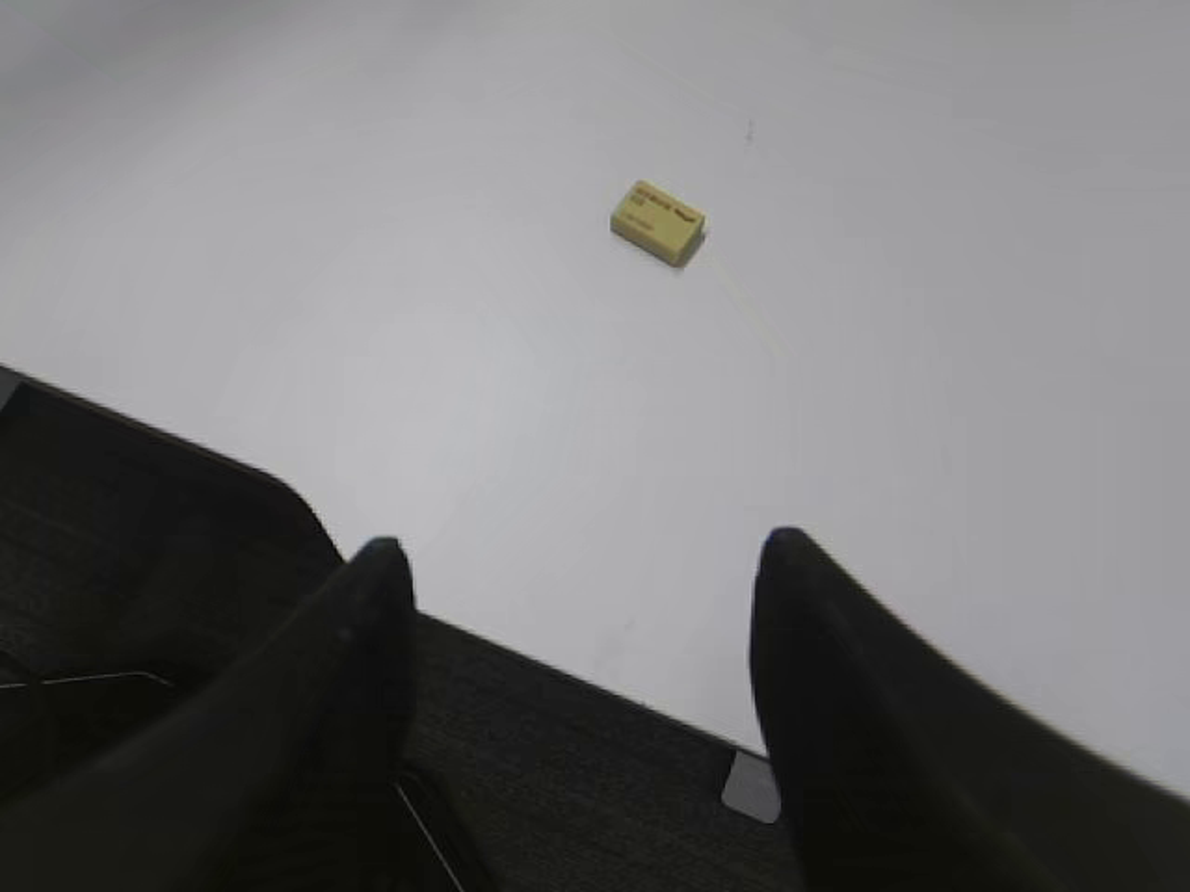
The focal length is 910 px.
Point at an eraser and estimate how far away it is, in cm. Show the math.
Position in the image: (651, 218)
Edges: (622, 202), (696, 244)
Span in pixels = √((696 − 622)² + (244 − 202)²) = 85 px
True span ≈ 3.4 cm
Depth = focal length × true span ÷ span in pixels = 910 × 3.4 ÷ 85 = 36.4 cm
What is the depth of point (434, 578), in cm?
31.5
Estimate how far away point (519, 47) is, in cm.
40.3
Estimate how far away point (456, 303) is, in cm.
35.5
